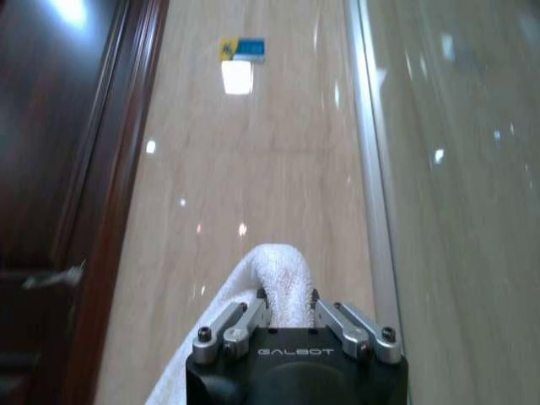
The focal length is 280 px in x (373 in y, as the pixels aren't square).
How far away does pixel (86, 353) sit from the point where this was shot? No need to be exact. Answer in a sentence.
Pixel (86, 353) sits about 0.52 m away.

How far away does pixel (236, 127) sit from the point where this was shot? No need to be exact. Answer in a sentence.
Pixel (236, 127) sits about 0.70 m away.

How far away does pixel (364, 350) sit from the point where this was shot? No need to be exact. Answer in a sentence.
Pixel (364, 350) sits about 0.12 m away.

How far away does pixel (364, 36) sit from the point where this was shot? No need to be exact. Answer in a sentence.
Pixel (364, 36) sits about 0.79 m away.

How far away does pixel (75, 278) sit from the point where this was shot? No need to be exact. Answer in a sentence.
Pixel (75, 278) sits about 0.61 m away.

